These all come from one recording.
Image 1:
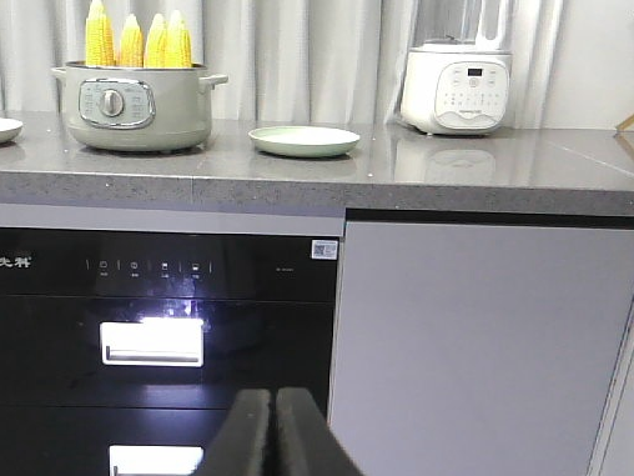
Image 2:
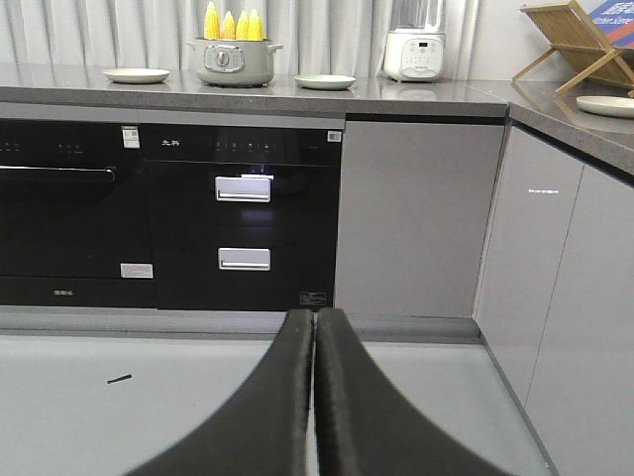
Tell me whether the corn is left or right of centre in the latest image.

Left.

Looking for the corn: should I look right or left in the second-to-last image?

Left.

